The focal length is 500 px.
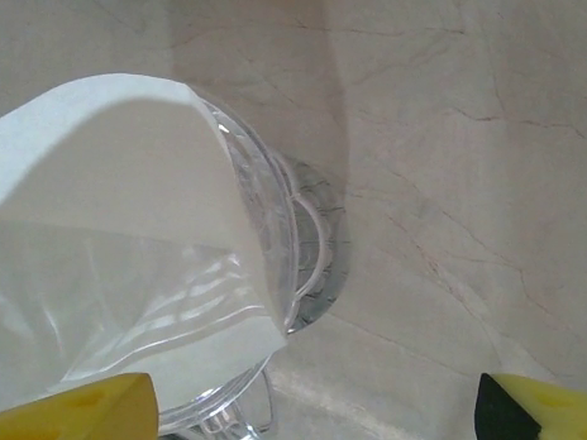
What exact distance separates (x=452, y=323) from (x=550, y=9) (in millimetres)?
190

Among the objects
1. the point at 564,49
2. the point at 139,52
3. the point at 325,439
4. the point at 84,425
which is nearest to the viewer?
the point at 84,425

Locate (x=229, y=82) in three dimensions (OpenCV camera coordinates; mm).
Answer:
(-41, -89, 321)

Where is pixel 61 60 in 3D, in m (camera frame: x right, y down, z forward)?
(-0.162, -0.112, 0.349)

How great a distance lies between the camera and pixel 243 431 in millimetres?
318

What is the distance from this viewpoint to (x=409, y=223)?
29.6cm

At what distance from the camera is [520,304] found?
0.281 meters

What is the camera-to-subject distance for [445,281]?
29.1 cm

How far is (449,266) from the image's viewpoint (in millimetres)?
290

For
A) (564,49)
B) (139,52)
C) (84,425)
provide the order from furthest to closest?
(139,52)
(564,49)
(84,425)

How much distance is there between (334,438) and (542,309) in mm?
145

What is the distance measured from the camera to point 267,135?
31.5cm

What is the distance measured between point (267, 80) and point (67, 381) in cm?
22.2

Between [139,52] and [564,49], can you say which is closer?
[564,49]

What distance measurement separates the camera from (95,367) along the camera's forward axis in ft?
0.487

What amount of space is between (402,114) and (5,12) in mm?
293

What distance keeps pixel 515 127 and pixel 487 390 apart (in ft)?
0.759

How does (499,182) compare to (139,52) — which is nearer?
(499,182)

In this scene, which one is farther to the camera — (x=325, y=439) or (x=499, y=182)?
(x=325, y=439)

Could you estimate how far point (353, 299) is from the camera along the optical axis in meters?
0.303

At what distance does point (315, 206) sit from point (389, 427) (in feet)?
0.462

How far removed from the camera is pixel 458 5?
28.9cm

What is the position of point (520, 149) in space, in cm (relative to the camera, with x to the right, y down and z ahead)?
(13.1, -4.1, 28.1)
